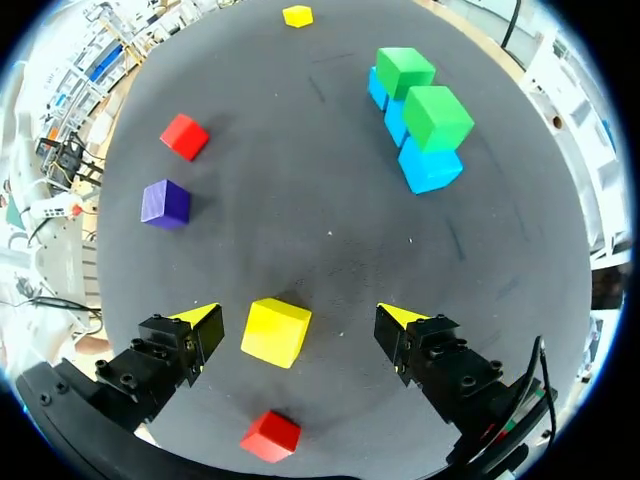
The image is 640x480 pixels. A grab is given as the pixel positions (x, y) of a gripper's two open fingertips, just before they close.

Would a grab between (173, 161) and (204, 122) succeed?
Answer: Yes

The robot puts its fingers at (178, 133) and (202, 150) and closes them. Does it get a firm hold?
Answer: Yes

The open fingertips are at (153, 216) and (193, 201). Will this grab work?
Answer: Yes

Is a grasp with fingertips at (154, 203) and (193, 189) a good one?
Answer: Yes

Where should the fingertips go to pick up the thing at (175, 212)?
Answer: [[160, 258], [196, 164]]

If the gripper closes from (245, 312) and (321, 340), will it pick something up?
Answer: Yes

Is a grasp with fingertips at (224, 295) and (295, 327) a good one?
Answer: No

